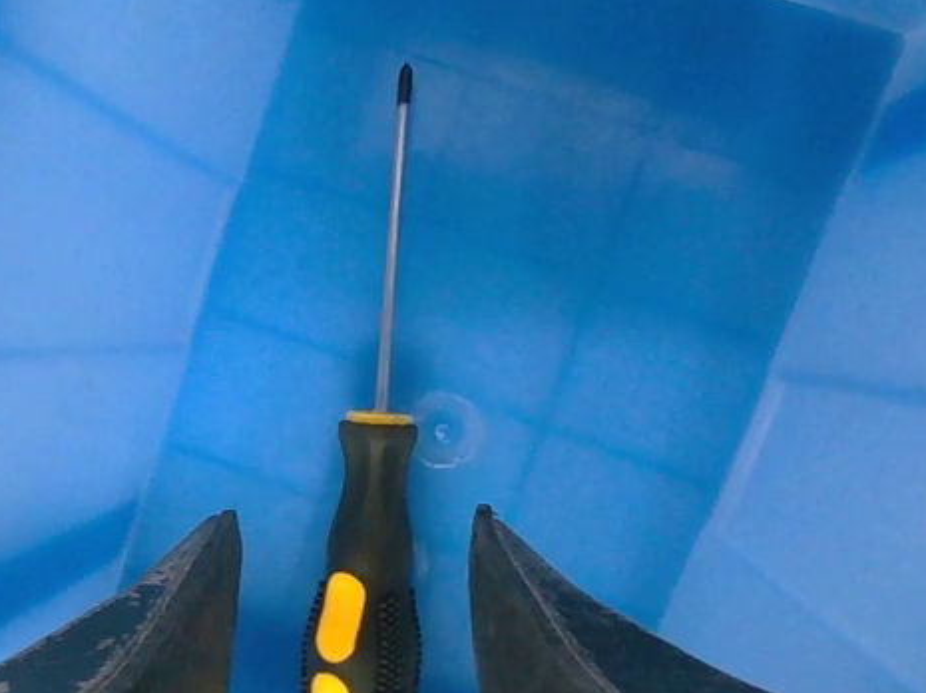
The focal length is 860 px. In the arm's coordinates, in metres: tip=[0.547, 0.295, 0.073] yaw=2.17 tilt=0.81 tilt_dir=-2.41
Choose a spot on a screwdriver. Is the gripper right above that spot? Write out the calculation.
Screwdriver: at (363, 620)
Going straight down, the gripper lands at: (375, 506)
Error right in the image ≈ -0.001 m
Error up in the image ≈ -0.023 m
Image right, in the arm's axes = (cos(yaw), sin(yaw)) = (cos(2.17), sin(2.17)) = (-0.564, 0.826)
Image up, in the arm's axes = (-sin(yaw), cos(yaw)) = (-0.826, -0.564)
Move = error right × image right + error up × image up = -0.001 × (-0.564, 0.826) + (-0.023) × (-0.826, -0.564) = (0.020, 0.012) m
Target = tip + move = (0.547, 0.295) + (0.020, 0.012) = (0.567, 0.307) m
Distance to move = √(0.020² + 0.012²) = 0.023 m
Lined up (within 0.02 m)? 0.023 ≥ 0.02, so no
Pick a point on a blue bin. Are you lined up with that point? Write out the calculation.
Blue bin: at (797, 335)
Going straight down, the gripper lands at: (375, 506)
Error right in the image ≈ 0.089 m
Error up in the image ≈ 0.037 m
Image right, in the arm's axes = (cos(yaw), sin(yaw)) = (cos(2.17), sin(2.17)) = (-0.564, 0.826)
Image up, in the arm's axes = (-sin(yaw), cos(yaw)) = (-0.826, -0.564)
Move = error right × image right + error up × image up = 0.089 × (-0.564, 0.826) + 0.037 × (-0.826, -0.564) = (-0.081, 0.053) m
Target = tip + move = (0.547, 0.295) + (-0.081, 0.053) = (0.466, 0.348) m
Distance to move = √((-0.081)² + 0.053²) = 0.097 m
Lined up (within 0.02 m)? 0.097 ≥ 0.02, so no
